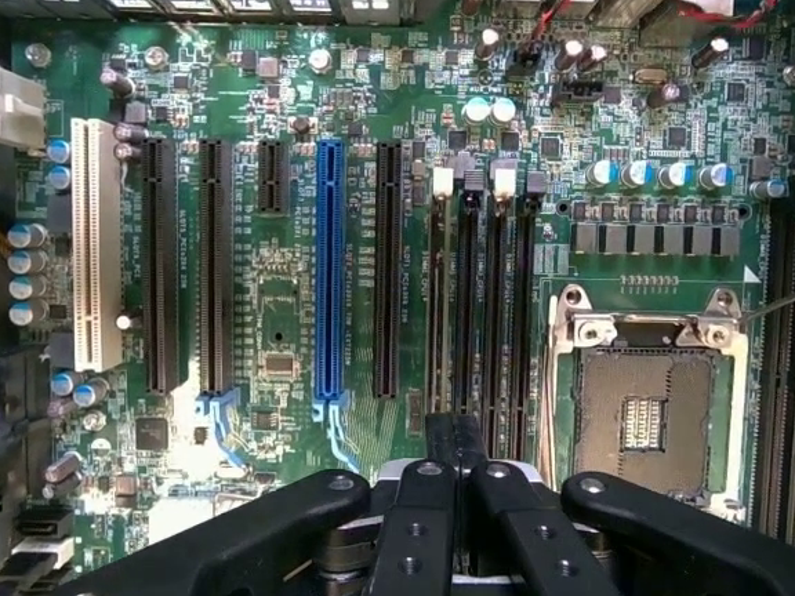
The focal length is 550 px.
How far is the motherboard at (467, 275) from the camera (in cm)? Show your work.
True size ≈ 26.6 cm
Opposite edges: (21, 297), (766, 261)
Size in pixels = √((766 − 21)² + (297 − 261)²) = 746 px
Depth = focal length × true size ÷ size in pixels = 550 × 26.6 ÷ 746 = 19.6 cm
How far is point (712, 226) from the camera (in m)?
0.191
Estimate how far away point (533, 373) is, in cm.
19.9
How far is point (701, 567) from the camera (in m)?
0.083
